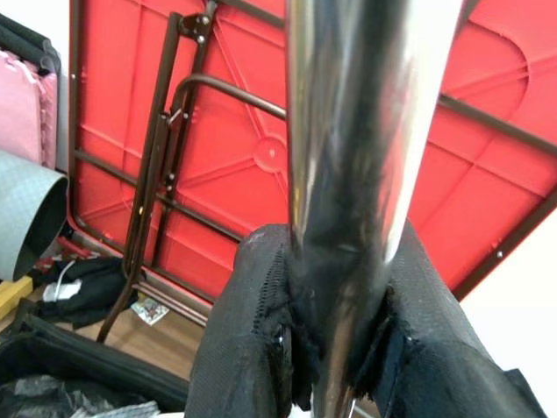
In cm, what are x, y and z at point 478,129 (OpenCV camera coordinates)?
(29.9, -12.0, 53.2)

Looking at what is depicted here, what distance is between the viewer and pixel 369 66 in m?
0.06

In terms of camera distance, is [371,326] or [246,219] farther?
[246,219]

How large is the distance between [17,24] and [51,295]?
64.5 cm

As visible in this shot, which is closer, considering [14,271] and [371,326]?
[371,326]

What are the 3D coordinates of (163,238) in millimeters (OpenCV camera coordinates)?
(-272, 71, 848)

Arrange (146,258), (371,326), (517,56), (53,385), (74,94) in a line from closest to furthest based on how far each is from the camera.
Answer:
(371,326), (517,56), (53,385), (74,94), (146,258)

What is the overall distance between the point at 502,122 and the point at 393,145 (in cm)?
55.6

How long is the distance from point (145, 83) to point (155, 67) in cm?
4.3

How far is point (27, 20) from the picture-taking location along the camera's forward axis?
782 mm

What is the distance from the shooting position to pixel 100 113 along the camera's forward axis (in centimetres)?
75.1

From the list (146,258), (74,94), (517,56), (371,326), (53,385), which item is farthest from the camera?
(146,258)

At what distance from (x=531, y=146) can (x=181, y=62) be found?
0.56 m

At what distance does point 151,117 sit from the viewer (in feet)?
2.06

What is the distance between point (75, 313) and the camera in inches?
36.95

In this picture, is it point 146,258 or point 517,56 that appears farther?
point 146,258

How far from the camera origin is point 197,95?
64.7 cm

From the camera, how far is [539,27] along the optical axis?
456 millimetres

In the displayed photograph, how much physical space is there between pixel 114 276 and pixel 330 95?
40.51 inches

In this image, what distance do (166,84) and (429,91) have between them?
1.971ft

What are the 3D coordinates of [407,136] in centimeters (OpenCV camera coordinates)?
(2.4, -1.3, 6.5)

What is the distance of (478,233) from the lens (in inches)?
23.93

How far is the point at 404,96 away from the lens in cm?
6.2
